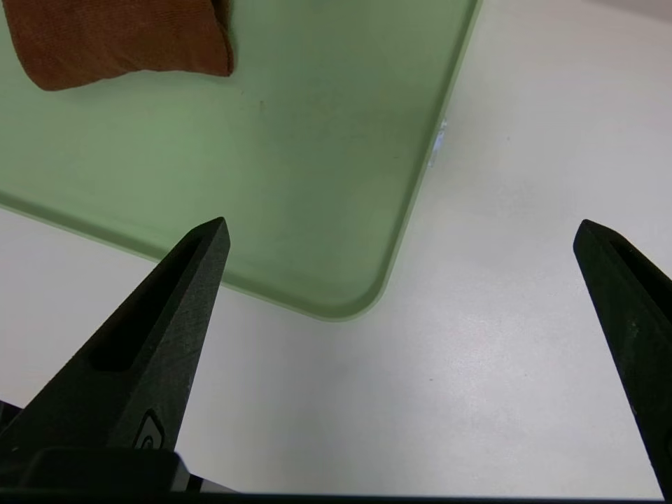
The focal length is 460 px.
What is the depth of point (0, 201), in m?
0.308
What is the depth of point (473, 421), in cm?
29.3
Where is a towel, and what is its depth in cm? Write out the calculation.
Position in the image: (85, 40)
Endpoints: (13, 45), (229, 45)
Span in pixels = 229 - 13 = 216 px
Physical span ≈ 12.1 cm
Depth = focal length * physical span / span in pixels = 460 * 12.1 / 216 = 25.8 cm
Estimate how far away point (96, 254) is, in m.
0.306
